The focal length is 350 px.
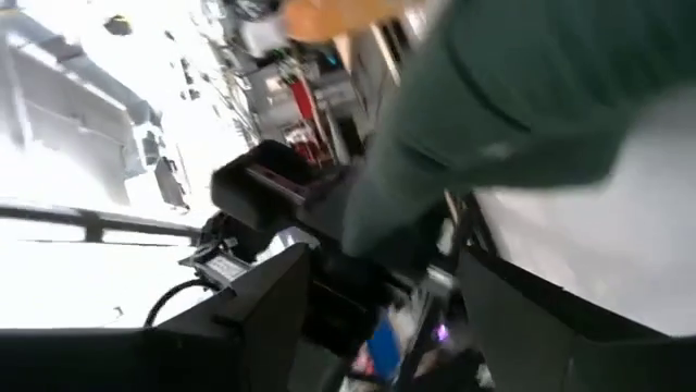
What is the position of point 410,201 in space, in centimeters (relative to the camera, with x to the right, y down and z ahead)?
(2.8, 0.2, 15.7)

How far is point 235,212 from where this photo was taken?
0.729ft

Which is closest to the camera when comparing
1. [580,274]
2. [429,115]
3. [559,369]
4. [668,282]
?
[559,369]

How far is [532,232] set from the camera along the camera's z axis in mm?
462

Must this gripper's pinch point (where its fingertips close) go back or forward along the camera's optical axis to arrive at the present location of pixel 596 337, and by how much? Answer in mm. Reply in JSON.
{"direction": "back", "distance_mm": 53}

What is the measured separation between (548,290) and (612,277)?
0.350m

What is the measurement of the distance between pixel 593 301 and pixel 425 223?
1.021 ft

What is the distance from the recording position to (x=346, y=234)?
19.2 cm

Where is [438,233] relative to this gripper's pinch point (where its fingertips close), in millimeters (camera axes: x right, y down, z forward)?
(42, 2, 96)

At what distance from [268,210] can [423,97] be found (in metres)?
0.122

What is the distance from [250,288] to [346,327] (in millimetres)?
122

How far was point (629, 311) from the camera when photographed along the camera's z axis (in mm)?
339

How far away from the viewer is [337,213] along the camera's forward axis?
200mm

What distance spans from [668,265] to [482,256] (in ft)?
0.938

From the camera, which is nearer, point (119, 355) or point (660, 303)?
point (119, 355)

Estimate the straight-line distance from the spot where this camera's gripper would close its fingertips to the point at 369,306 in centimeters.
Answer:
10.1

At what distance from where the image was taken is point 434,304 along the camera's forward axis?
557 millimetres

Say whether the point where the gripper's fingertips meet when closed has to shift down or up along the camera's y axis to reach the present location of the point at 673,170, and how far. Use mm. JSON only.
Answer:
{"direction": "up", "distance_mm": 37}

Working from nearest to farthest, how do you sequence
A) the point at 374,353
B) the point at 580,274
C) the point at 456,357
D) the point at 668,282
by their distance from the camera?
the point at 668,282
the point at 580,274
the point at 456,357
the point at 374,353

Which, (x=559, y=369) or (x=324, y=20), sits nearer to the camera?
(x=559, y=369)

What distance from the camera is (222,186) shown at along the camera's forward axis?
0.711 ft

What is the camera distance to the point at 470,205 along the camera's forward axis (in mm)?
579

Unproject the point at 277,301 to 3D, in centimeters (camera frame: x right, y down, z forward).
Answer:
(-1.4, 2.1, 7.2)

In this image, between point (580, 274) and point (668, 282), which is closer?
point (668, 282)

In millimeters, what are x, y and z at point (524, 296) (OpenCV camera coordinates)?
(36, 20, 71)

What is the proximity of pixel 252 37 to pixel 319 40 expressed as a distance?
95mm

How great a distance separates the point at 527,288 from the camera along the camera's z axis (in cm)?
7.4
